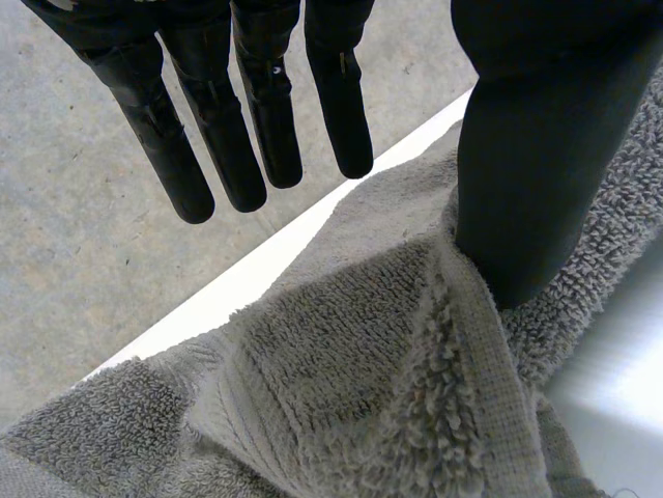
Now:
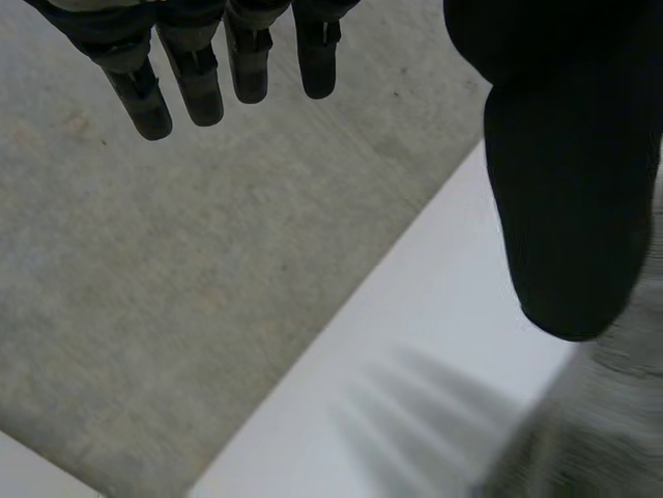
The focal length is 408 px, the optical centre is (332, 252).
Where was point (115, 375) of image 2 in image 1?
out of view
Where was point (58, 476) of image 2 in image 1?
out of view
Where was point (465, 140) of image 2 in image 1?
[328, 181]
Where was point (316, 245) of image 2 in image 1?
[163, 246]
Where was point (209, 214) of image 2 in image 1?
[59, 197]
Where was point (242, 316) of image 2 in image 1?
[73, 299]
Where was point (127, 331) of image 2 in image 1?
out of view
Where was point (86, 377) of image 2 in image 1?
out of view
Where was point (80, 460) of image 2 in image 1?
out of view
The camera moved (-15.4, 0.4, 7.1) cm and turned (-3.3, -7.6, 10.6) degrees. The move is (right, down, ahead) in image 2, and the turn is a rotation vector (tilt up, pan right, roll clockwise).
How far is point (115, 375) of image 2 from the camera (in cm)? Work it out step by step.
In image 1: out of view, so can't triangulate
Depth by eye: about 50.7 cm
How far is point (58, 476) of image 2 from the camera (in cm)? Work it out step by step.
In image 1: out of view, so can't triangulate
Depth by eye: about 46.5 cm
